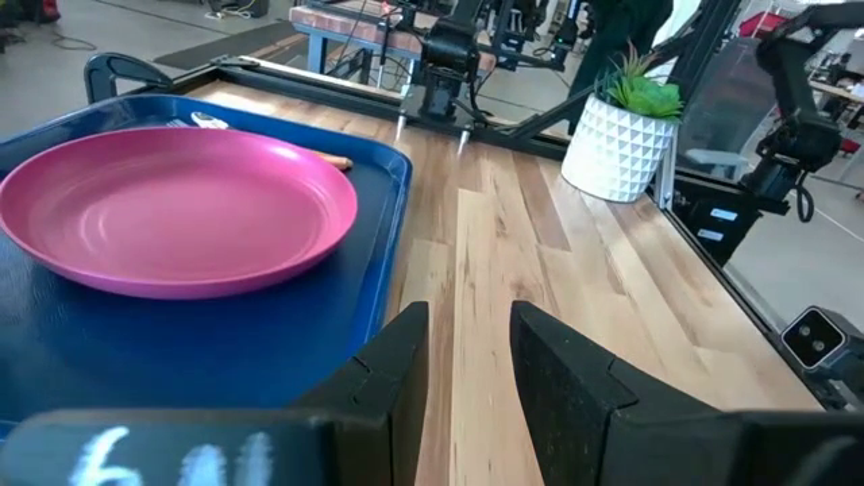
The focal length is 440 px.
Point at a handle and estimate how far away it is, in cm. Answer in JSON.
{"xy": [110, 66], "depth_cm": 55.6}
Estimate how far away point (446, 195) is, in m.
0.547
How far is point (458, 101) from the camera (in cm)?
73.1
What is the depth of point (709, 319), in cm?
44.0
